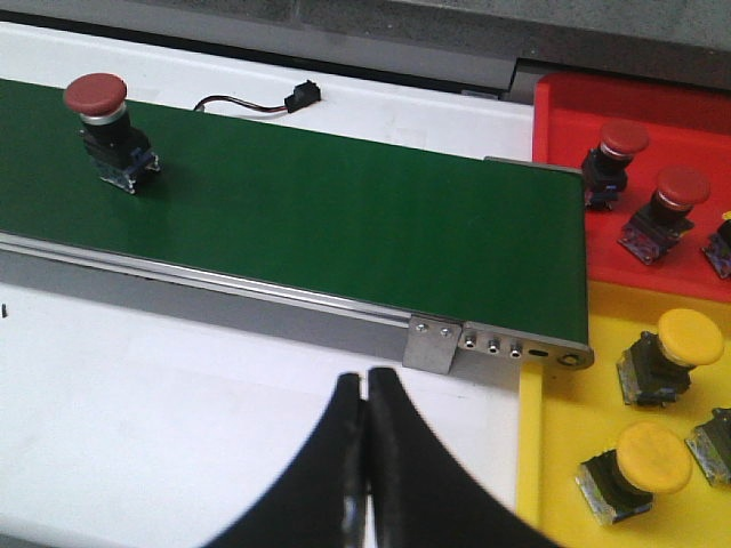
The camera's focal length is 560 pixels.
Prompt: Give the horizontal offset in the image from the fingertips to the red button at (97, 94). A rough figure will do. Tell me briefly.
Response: Probably 17 centimeters left.

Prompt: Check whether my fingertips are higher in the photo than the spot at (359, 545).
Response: Yes.

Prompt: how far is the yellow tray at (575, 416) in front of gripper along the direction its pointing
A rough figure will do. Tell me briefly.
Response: 23 centimeters ahead.

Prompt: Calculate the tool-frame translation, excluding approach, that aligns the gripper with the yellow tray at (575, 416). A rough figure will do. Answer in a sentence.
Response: Go 14 centimeters right and 16 centimeters down.

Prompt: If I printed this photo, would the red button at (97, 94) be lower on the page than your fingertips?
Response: No.

